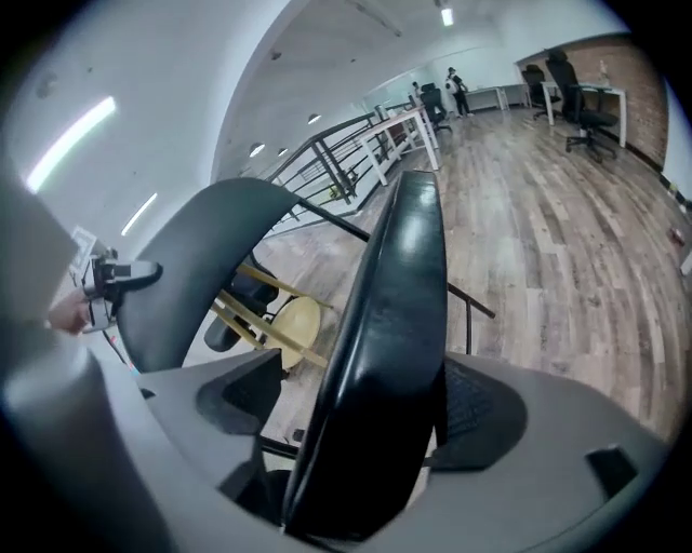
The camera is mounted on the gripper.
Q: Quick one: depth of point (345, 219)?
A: Point (345, 219) sits about 205.4 cm away.
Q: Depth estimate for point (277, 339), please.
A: Depth: 54.9 cm.
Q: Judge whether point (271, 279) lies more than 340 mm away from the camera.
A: yep
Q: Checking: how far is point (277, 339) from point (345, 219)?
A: The distance is about 178.4 cm.
